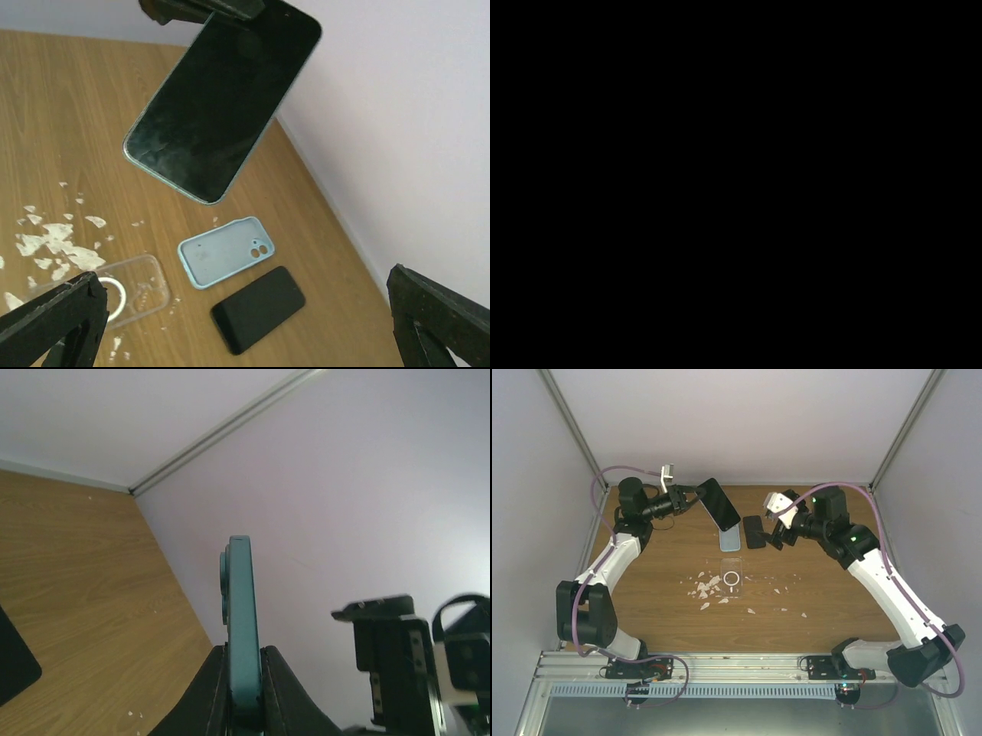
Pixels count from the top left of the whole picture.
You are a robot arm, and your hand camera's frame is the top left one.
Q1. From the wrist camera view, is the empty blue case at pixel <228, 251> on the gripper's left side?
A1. Yes.

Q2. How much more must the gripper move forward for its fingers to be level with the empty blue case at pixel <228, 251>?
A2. 0.304 m from the fingertips.

